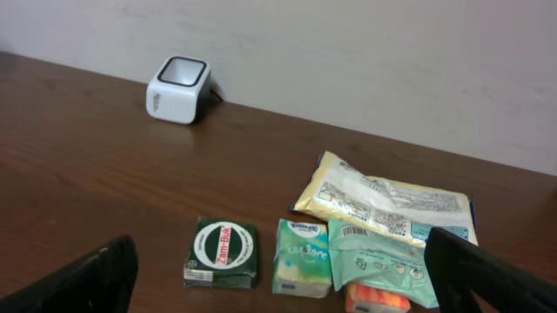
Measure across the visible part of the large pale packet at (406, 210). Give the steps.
Physical size ≈ 18.9 cm
Edge pixels: (311, 181), (475, 232)
Size in the image = √((475 - 311)² + (232 - 181)²) = 172 px
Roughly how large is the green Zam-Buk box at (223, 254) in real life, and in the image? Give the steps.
Physical size ≈ 5.9 cm
Edge pixels: (190, 252), (256, 256)
Size in the image = √((256 - 190)² + (256 - 252)²) = 66 px
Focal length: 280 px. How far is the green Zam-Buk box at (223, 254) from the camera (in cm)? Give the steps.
Distance from the camera = focal length × physical size / size in the image = 280 × 5.9 / 66 = 25.0 cm
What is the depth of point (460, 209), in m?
0.343
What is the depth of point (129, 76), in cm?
63.1
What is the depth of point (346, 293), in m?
0.250
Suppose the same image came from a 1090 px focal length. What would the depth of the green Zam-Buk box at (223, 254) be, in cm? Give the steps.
Distance from the camera = focal length × physical size / size in the image = 1090 × 5.9 / 66 = 97.4 cm
